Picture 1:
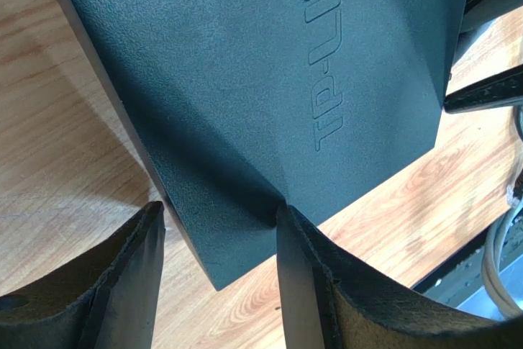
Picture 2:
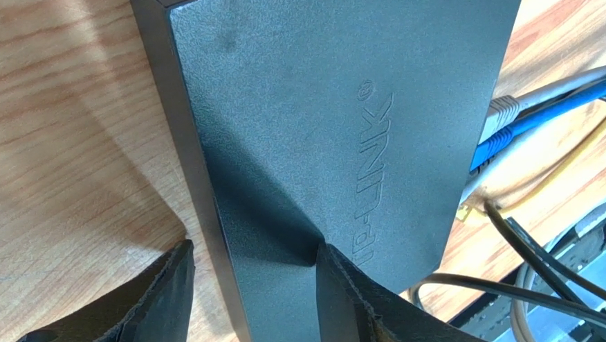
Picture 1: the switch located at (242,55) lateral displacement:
Right 5 mm.
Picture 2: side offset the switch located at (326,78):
Right 17 mm.
